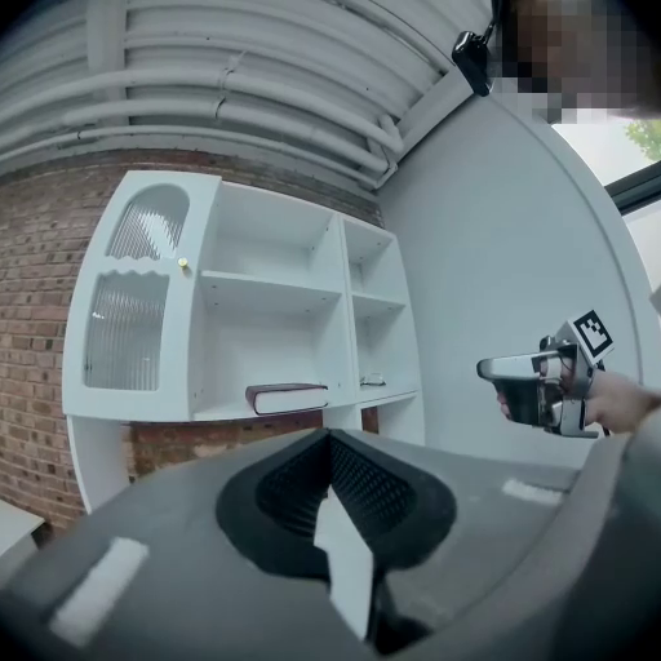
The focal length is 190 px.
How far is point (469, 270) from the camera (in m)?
0.74
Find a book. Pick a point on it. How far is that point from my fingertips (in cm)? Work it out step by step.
Where the fingertips would meet: at (340, 420), depth ≈ 11.0 cm
Book: at (275, 398), depth ≈ 36.0 cm
Forward = object depth - fingertip depth = 36.0 - 11.0 = 25.0 cm
Right of the fingertips ≈ -10.7 cm
Down from the fingertips ≈ 7.7 cm
Total distance = √(forward² + right² + down²) = √(25.0² + (-10.7)² + 7.7²) = 28.3 cm
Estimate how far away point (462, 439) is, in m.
0.69
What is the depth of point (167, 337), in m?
0.32
